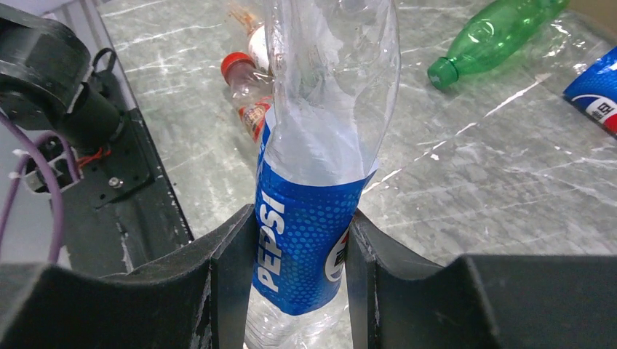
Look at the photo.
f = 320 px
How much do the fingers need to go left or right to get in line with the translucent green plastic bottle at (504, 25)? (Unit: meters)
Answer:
0.201 meters to the right
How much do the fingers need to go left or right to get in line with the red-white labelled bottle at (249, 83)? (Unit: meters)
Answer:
0.066 meters to the left
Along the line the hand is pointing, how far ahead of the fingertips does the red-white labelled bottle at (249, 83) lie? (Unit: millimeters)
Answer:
217 millimeters
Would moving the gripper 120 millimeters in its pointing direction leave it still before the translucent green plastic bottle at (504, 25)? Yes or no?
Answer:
yes
